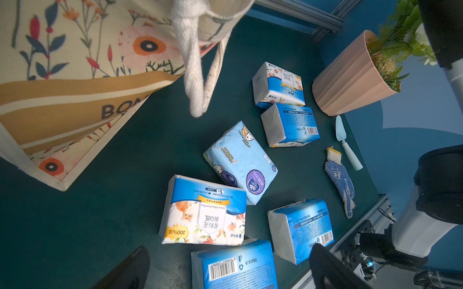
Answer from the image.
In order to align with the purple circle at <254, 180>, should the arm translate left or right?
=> right
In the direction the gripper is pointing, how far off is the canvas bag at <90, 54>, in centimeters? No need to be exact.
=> 8 cm
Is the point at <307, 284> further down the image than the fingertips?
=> yes
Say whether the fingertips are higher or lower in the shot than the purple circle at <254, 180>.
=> lower
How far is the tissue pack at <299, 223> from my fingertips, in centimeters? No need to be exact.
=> 28 cm
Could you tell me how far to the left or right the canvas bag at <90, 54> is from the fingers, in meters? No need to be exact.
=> left by 0.11 m
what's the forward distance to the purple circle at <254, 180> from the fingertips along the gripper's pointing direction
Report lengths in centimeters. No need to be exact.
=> 19 cm
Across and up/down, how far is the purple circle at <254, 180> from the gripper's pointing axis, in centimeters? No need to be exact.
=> right by 5 cm and down by 10 cm
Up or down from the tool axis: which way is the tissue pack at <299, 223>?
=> down
